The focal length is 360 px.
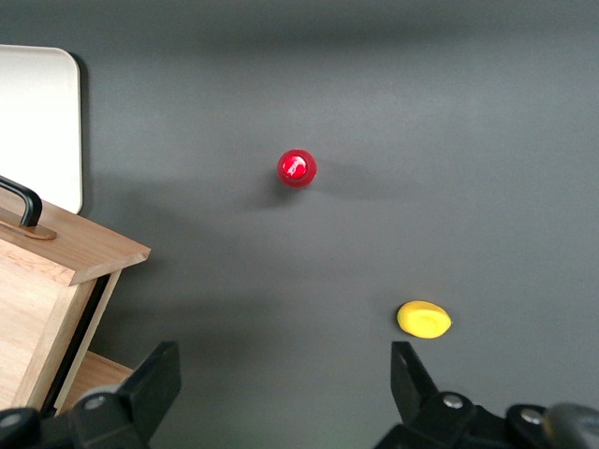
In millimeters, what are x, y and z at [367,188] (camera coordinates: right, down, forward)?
(104, -60, 591)

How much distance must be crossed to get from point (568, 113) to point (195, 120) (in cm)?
60.4

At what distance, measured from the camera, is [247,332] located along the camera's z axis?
62.0cm

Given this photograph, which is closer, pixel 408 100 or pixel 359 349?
pixel 408 100

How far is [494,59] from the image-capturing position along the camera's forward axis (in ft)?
1.862

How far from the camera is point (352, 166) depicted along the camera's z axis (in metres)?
0.587

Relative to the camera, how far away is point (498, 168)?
0.588 metres

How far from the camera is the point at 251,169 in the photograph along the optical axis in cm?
58.6

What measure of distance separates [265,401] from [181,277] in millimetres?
266

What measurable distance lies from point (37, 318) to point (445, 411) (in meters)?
0.451

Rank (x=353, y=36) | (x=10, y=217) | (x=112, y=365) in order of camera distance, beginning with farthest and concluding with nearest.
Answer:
(x=112, y=365), (x=353, y=36), (x=10, y=217)

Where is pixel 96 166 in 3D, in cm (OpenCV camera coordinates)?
(-33.7, -9.6, 58.3)

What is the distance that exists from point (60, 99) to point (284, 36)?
369 millimetres

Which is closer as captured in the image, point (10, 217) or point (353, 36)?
point (10, 217)

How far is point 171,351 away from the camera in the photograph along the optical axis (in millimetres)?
136

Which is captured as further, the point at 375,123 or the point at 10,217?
the point at 375,123

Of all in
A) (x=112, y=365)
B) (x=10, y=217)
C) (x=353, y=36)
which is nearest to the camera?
(x=10, y=217)

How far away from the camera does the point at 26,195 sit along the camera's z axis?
12.73 inches

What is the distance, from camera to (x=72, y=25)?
55.8cm

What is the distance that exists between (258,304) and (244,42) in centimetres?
42.6

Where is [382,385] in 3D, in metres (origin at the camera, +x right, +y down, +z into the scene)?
(0.138, 0.284, 0.633)

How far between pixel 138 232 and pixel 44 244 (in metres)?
0.287

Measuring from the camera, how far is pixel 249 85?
1.872 ft
